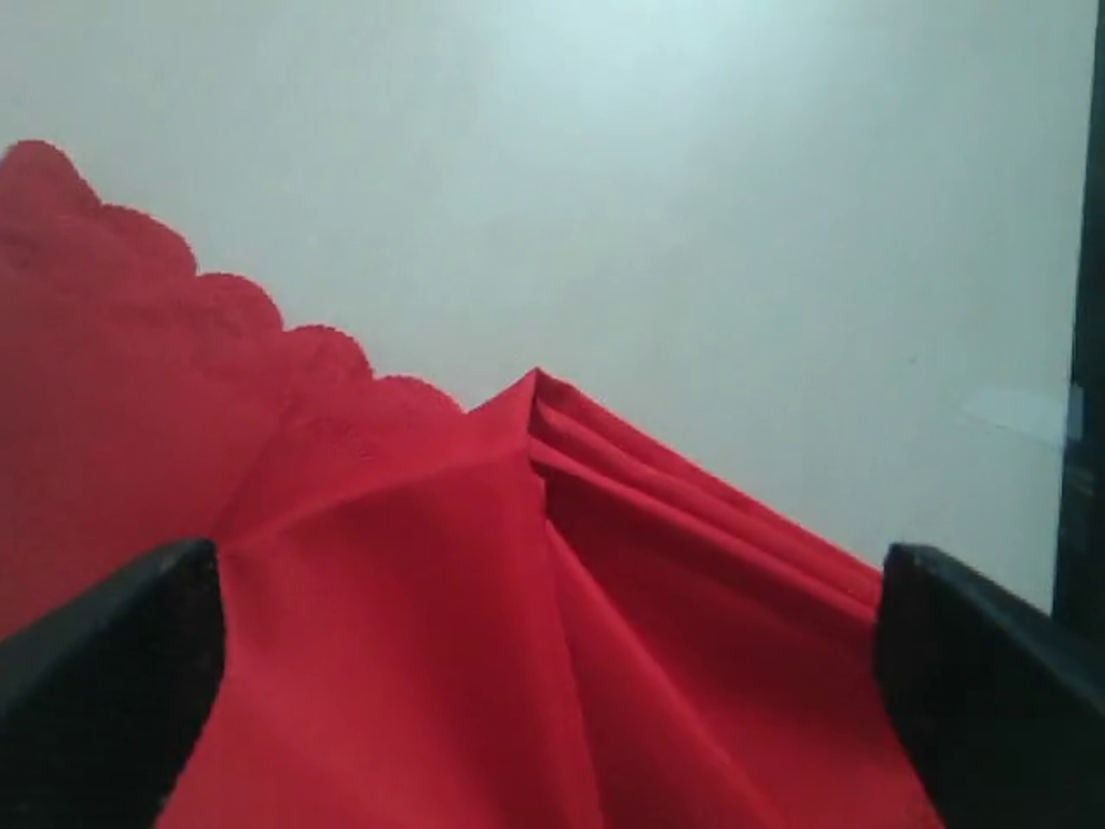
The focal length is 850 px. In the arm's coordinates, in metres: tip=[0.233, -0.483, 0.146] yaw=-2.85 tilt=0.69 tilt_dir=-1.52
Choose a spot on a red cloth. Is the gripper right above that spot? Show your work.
Red cloth: pixel (520, 624)
Going straight down, the gripper lands at: (469, 624)
Error right in the image ≈ 0.014 m
Error up in the image ≈ 0.000 m
Image right, in the arm's axes = (cos(yaw), sin(yaw)) = (cos(-2.85), sin(-2.85)) = (-0.958, -0.287)
Image up, in the arm's axes = (-sin(yaw), cos(yaw)) = (0.287, -0.958)
Move = error right × image right + error up × image up = 0.014 × (-0.958, -0.287) + 0.000 × (0.287, -0.958) = (-0.013, -0.004) m
Goal = tip + move = (0.233, -0.483) + (-0.013, -0.004) = (0.220, -0.487) m
Length of the move = √((-0.013)² + (-0.004)²) = 0.014 m
Lined up (within 0.02 m)? 0.014 < 0.02, so yes
